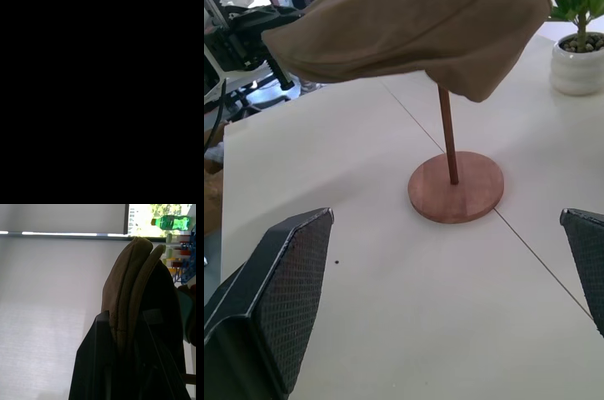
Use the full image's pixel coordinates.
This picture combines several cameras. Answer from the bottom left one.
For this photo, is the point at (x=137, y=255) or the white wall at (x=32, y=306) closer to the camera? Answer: the point at (x=137, y=255)
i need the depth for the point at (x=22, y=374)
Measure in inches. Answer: 30.4 in
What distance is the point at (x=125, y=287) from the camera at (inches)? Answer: 3.0 in
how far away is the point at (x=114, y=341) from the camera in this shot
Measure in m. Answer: 0.069 m
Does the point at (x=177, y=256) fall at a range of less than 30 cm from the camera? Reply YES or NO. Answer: NO
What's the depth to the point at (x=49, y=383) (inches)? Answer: 29.2 in
